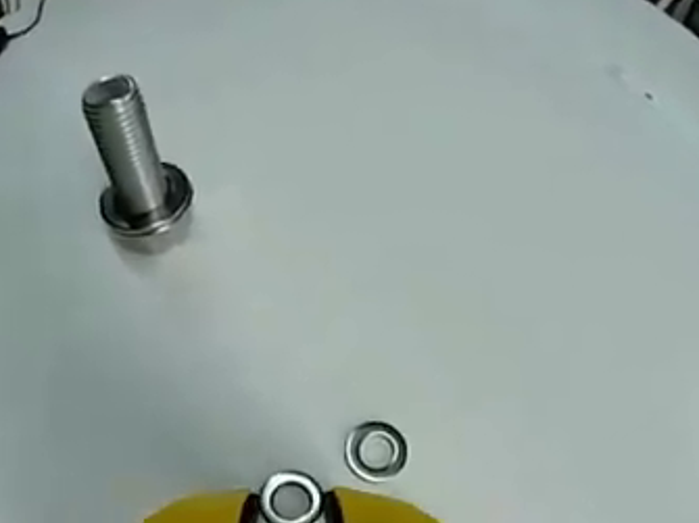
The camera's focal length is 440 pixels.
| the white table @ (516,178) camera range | 0.206 m |
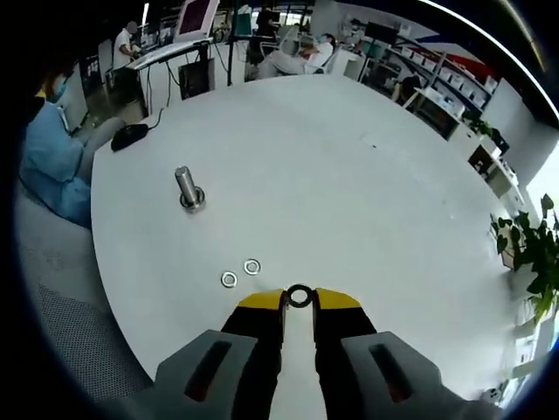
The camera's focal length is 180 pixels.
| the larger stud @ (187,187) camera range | 0.190 m |
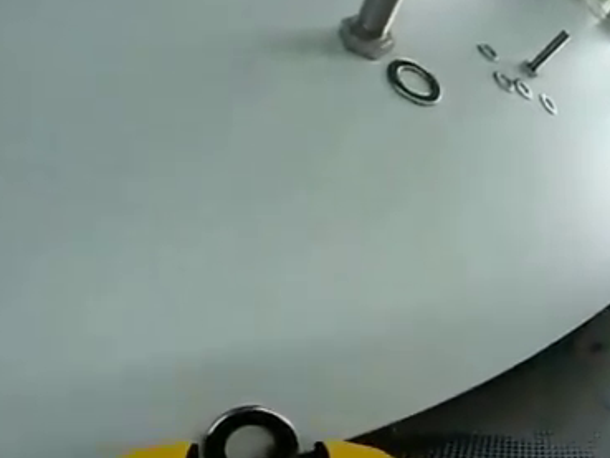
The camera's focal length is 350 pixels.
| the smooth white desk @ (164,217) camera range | 0.132 m |
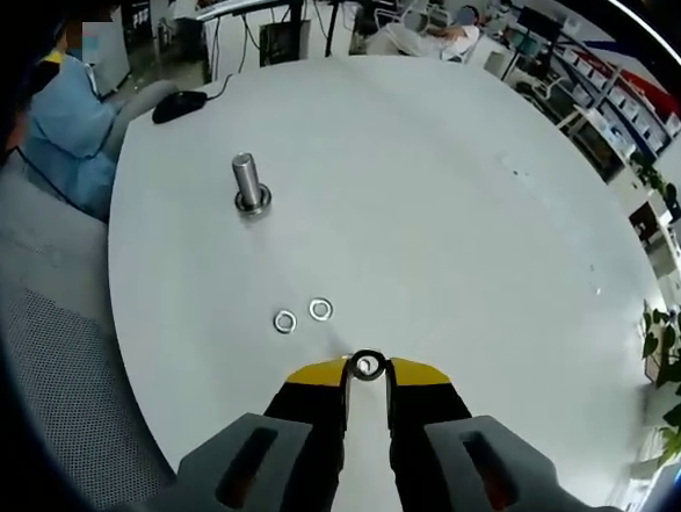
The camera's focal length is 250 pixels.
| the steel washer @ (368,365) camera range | 0.117 m |
